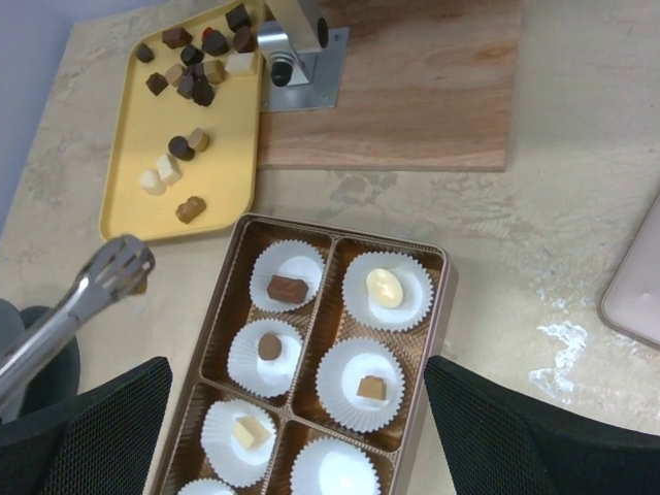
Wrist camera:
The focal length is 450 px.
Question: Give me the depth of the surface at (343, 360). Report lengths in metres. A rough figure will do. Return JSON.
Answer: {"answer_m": 0.38}

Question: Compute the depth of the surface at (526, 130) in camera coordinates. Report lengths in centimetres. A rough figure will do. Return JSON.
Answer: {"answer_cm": 40}

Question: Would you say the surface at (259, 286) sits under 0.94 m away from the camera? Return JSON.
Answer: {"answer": true}

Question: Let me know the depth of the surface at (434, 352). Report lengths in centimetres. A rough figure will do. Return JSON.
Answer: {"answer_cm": 35}

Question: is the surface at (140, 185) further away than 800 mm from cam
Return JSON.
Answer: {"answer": false}

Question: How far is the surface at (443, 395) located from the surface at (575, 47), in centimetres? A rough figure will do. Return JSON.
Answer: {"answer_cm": 40}

